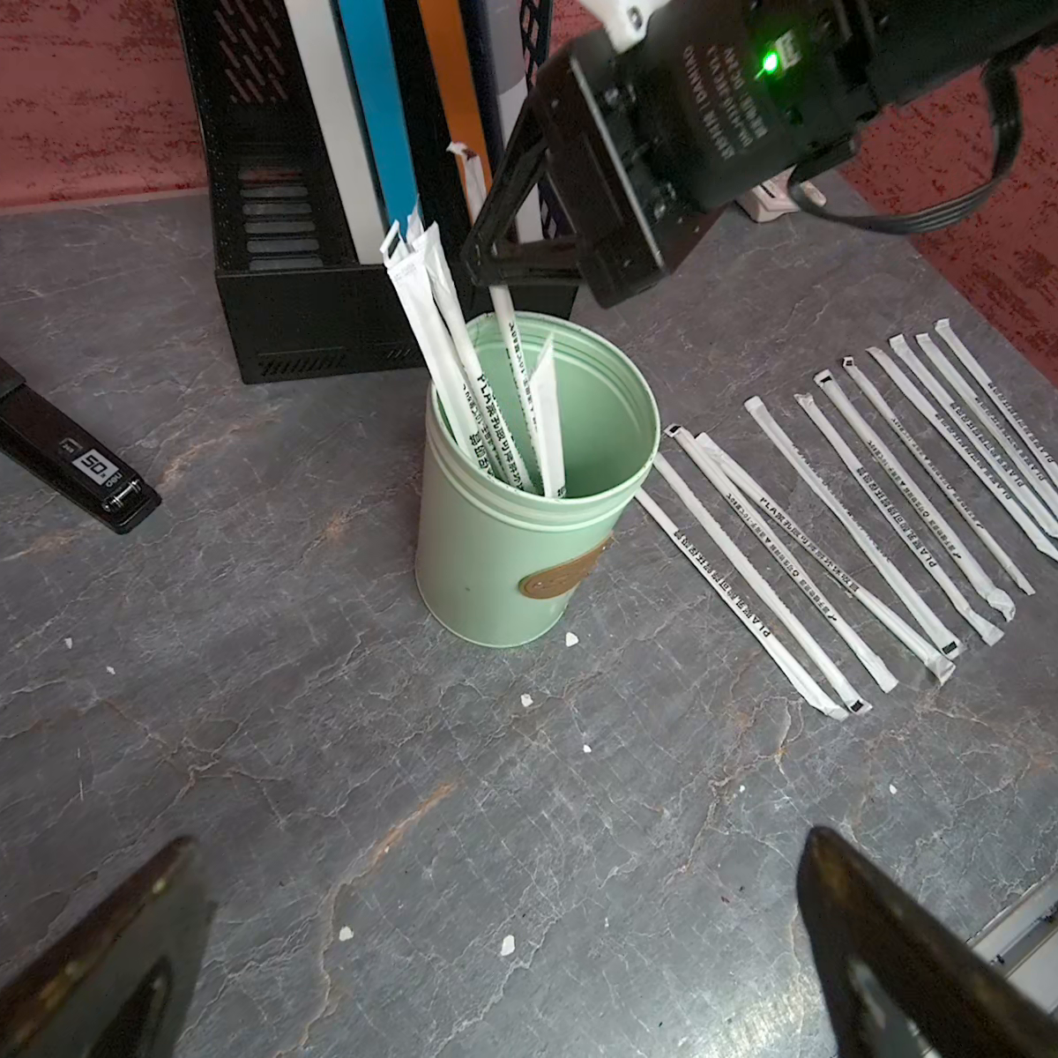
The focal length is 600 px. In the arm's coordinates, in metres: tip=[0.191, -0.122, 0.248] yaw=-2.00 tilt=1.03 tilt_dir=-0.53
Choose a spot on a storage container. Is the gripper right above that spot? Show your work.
Storage container: pixel (488, 567)
Going straight down, the gripper lands at: (424, 900)
Offset right in the picture ≈ 0.018 m
Offset up in the picture ≈ 0.128 m
Picture right, in the arm's axes = (cos(yaw), sin(yaw)) = (cos(-2.00), sin(-2.00)) = (-0.416, -0.909)
Picture up, in the arm's axes = (-sin(yaw), cos(yaw)) = (0.909, -0.416)
Move = offset right * picture right + offset up * picture up = 0.018 * (-0.416, -0.909) + 0.128 * (0.909, -0.416) = (0.109, -0.070) m
New position = tip + move = (0.191, -0.122) + (0.109, -0.070) = (0.300, -0.192) m
Distance to move = sqrt(0.109^2 + (-0.070)^2) = 0.130 m
Lined up (within 0.02 m)? 0.130 >= 0.02, so no
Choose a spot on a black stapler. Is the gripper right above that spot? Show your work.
Black stapler: pixel (28, 425)
Going straight down, the gripper lands at: (424, 900)
Offset right in the picture ≈ -0.243 m
Offset up in the picture ≈ 0.219 m
Picture right, in the arm's axes = (cos(yaw), sin(yaw)) = (cos(-2.00), sin(-2.00)) = (-0.416, -0.909)
Picture up, in the arm's axes = (-sin(yaw), cos(yaw)) = (0.909, -0.416)
Move = offset right * picture right + offset up * picture up = -0.243 * (-0.416, -0.909) + 0.219 * (0.909, -0.416) = (0.300, 0.130) m
New position = tip + move = (0.191, -0.122) + (0.300, 0.130) = (0.491, 0.008) m
Distance to move = sqrt(0.300^2 + 0.130^2) = 0.327 m
Lined up (within 0.02 m)? 0.327 >= 0.02, so no
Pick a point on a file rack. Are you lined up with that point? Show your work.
File rack: pixel (294, 275)
Going straight down, the gripper lands at: (424, 900)
Offset right in the picture ≈ -0.106 m
Offset up in the picture ≈ 0.316 m
Picture right, in the arm's axes = (cos(yaw), sin(yaw)) = (cos(-2.00), sin(-2.00)) = (-0.416, -0.909)
Picture up, in the arm's axes = (-sin(yaw), cos(yaw)) = (0.909, -0.416)
Move = offset right * picture right + offset up * picture up = -0.106 * (-0.416, -0.909) + 0.316 * (0.909, -0.416) = (0.331, -0.035) m
New position = tip + move = (0.191, -0.122) + (0.331, -0.035) = (0.522, -0.157) m
Distance to move = sqrt(0.331^2 + (-0.035)^2) = 0.333 m
Lined up (within 0.02 m)? 0.333 >= 0.02, so no
